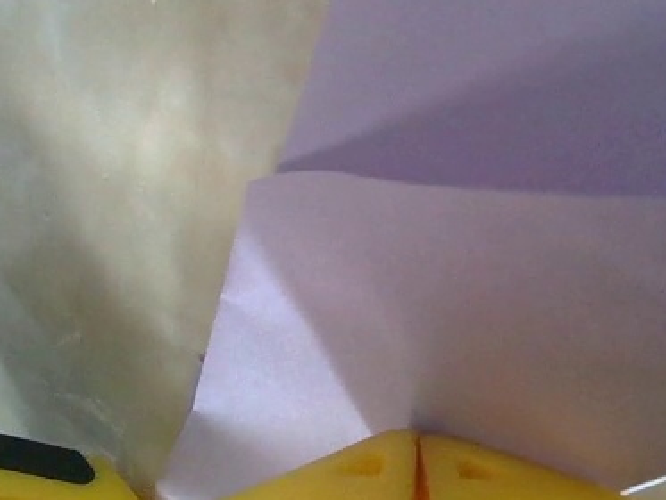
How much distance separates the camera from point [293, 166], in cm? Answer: 9.2
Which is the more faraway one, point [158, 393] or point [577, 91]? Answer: point [158, 393]
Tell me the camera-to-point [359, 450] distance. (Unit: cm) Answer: 8.5
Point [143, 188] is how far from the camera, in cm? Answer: 11.4
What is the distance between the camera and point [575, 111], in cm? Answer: 6.5
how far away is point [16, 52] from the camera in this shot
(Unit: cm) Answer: 12.5
